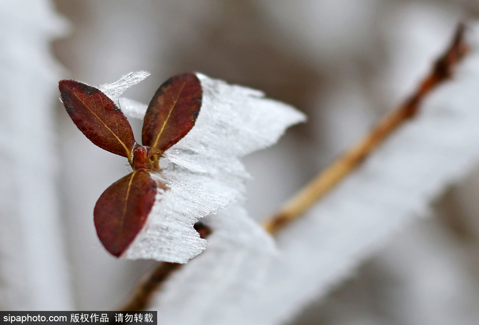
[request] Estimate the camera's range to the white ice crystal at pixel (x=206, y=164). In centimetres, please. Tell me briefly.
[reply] About 8.9 cm.
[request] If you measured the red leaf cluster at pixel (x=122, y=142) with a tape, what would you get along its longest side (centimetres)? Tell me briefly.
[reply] 3.4 cm.
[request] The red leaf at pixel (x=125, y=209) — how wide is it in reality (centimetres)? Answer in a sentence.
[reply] I'd say 0.8 cm.
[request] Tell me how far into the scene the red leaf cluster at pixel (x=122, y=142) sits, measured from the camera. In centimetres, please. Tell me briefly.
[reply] Somewhere near 8.0 cm.
